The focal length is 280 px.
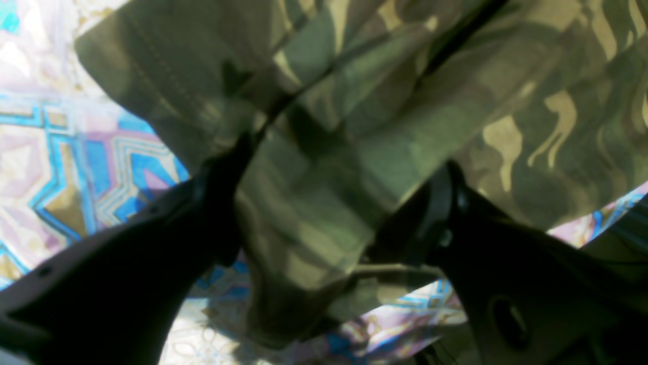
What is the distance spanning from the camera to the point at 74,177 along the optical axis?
0.305 feet

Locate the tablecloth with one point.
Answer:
(76, 167)

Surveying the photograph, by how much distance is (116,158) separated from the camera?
0.092 m
